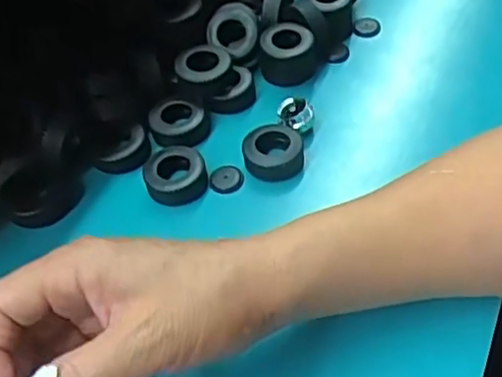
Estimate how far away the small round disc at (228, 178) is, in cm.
39.8
